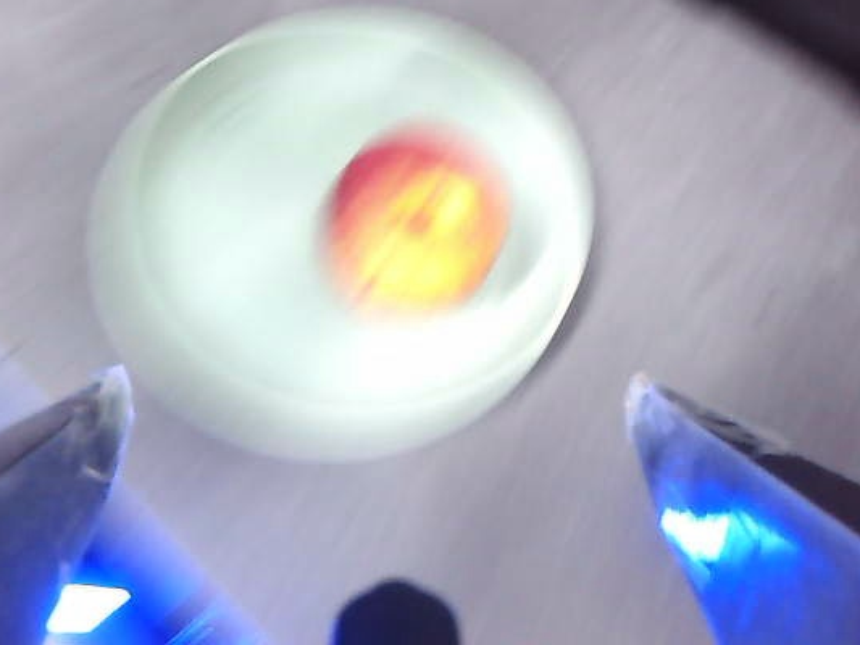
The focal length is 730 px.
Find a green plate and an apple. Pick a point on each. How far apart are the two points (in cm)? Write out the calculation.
Green plate: at (204, 339), depth ≈ 31.5 cm
Apple: at (421, 218), depth ≈ 26.0 cm
Offset across the image ≈ 10.4 cm
Depth offset = 31.5 - 26.0 = 5.5 cm
Distance = √(offset across the image² + depth offset²) = √(10.4² + 5.5²) = 11.8 cm
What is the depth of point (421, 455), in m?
0.297
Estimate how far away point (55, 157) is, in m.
0.347
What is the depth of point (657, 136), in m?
0.346
